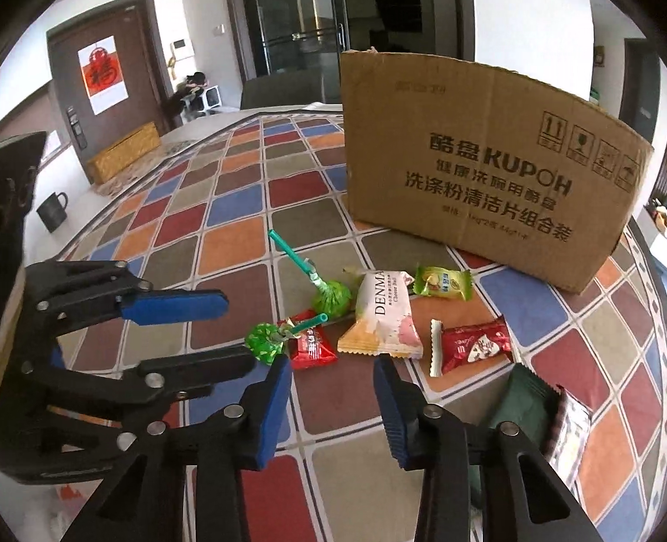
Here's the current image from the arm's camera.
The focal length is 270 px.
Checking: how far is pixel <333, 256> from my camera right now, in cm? 22 centimetres.
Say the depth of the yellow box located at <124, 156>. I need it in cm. 60 centimetres.
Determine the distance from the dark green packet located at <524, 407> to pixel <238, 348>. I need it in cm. 16 centimetres.
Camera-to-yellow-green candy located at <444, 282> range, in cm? 17 centimetres.
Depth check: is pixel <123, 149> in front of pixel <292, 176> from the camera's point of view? No.
